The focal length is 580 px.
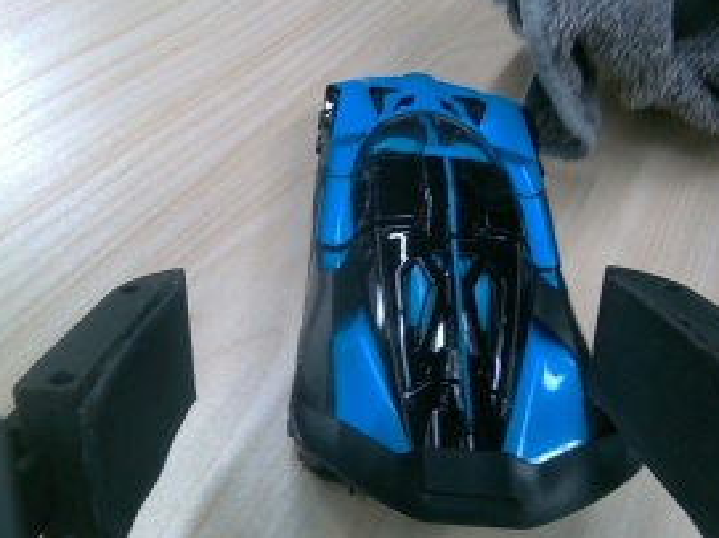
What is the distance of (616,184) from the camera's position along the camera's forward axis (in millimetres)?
208

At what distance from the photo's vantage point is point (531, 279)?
13.4 cm

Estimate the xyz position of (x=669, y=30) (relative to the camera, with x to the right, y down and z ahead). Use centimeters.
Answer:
(9.5, -7.3, 17.8)

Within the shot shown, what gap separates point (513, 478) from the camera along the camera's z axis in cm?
10.5

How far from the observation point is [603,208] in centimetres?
20.0

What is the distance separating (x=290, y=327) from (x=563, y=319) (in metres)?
0.069

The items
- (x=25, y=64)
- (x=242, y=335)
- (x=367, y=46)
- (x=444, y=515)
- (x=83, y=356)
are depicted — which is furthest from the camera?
(x=367, y=46)

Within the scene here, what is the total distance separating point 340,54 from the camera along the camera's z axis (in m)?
0.235

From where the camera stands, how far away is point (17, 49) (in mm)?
211

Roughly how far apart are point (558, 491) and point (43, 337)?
12.5cm

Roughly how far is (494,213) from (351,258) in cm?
3.8

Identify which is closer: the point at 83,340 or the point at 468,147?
the point at 83,340

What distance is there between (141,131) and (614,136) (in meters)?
0.175

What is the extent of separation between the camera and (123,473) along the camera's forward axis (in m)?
0.072

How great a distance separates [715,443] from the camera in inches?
2.81

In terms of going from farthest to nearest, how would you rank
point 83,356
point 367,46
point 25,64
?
point 367,46 → point 25,64 → point 83,356

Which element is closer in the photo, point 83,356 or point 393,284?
point 83,356

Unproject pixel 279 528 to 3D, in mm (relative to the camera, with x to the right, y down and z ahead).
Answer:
(-17, 57, 125)

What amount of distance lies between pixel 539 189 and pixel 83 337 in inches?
4.99

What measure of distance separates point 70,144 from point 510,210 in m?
0.142

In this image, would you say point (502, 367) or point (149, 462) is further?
point (502, 367)

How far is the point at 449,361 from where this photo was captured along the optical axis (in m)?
0.120

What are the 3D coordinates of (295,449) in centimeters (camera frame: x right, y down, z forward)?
(-1.5, 4.3, 13.5)
